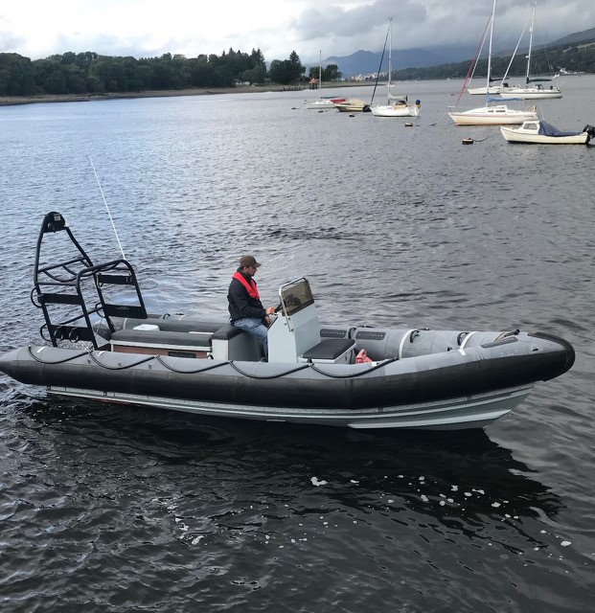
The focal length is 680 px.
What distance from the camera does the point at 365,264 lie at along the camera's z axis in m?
21.1

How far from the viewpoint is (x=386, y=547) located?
328 inches

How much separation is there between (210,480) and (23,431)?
12.8 ft

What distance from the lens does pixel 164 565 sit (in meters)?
8.20

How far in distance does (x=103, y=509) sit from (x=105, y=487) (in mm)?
563

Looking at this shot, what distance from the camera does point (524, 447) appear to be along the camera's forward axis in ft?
34.3

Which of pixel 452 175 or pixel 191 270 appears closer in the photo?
pixel 191 270

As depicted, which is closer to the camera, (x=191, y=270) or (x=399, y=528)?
(x=399, y=528)

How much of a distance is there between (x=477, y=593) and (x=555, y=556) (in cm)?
120

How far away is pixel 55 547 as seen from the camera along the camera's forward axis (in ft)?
28.5

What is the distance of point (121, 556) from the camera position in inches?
332

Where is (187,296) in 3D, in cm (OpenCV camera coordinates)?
(-306, -28, 1878)

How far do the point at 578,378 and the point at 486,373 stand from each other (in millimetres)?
3714

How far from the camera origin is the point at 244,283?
11.5 meters

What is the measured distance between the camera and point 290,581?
782cm

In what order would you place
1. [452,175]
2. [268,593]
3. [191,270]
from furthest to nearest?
[452,175] > [191,270] > [268,593]

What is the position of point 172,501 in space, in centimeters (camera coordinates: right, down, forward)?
(-174, 273, 948)

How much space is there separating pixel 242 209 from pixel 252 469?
23.2 meters

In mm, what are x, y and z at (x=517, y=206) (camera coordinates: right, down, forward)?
(9455, -4296, 29031)

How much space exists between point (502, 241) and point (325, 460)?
591 inches

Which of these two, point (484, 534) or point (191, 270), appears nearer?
point (484, 534)

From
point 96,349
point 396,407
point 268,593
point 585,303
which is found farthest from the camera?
point 585,303

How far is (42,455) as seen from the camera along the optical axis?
1091cm
